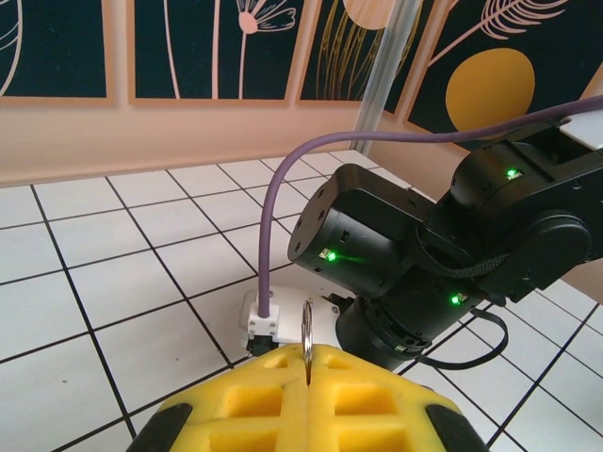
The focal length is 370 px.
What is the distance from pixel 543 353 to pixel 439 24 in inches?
26.91

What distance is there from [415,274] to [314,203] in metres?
0.076

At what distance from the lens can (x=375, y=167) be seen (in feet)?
2.935

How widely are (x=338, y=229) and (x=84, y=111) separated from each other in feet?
1.750

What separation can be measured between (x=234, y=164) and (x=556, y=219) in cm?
62.5

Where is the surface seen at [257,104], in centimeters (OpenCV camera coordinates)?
(-8.5, -25.1, 75.7)

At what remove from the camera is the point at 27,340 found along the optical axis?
1.121ft

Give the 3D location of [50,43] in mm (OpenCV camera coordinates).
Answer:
(-336, -248, 497)

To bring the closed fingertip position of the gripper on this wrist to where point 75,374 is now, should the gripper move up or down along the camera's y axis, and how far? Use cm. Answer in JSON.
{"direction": "down", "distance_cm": 9.5}

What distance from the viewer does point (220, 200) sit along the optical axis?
616mm

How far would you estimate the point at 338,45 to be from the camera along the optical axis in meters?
0.802

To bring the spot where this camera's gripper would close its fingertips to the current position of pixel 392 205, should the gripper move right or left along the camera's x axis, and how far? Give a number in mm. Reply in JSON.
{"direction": "right", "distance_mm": 49}

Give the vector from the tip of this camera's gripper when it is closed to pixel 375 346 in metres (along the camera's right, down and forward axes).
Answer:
(0.050, 0.046, 0.159)

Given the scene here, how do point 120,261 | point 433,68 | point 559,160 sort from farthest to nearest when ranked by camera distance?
point 433,68 > point 120,261 > point 559,160

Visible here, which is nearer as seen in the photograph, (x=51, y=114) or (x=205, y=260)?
(x=205, y=260)

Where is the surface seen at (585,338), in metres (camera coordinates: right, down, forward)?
(0.411, 0.159, 0.531)

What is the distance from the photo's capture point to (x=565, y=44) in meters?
0.644

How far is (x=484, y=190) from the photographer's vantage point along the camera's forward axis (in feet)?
0.655

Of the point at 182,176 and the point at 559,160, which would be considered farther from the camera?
the point at 182,176

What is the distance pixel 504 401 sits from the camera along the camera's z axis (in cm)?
40.6

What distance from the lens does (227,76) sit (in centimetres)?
68.1

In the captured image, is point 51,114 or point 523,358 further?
point 51,114

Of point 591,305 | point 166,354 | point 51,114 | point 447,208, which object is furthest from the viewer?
point 591,305

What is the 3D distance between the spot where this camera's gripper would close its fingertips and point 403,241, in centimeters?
13.8

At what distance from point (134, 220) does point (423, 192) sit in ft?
2.154

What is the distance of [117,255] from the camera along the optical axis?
0.457 m

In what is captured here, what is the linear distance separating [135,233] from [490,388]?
477 mm
